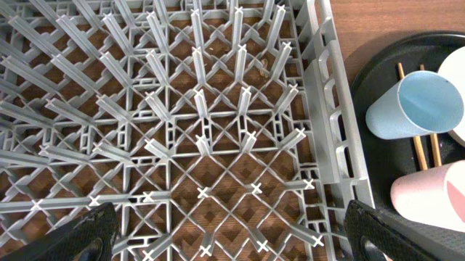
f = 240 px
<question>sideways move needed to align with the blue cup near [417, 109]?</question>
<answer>Estimate: 0.241 metres to the right.</answer>
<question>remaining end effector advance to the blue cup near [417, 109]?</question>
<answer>Something like 0.216 metres.</answer>
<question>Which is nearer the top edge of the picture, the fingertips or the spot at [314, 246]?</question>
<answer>The fingertips are nearer the top of the picture than the spot at [314, 246].</answer>
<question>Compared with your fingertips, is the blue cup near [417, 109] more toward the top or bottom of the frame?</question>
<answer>The blue cup near [417, 109] is closer to the top edge than the fingertips.</answer>
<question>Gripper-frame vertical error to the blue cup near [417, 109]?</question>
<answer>Move 0.037 metres down.</answer>
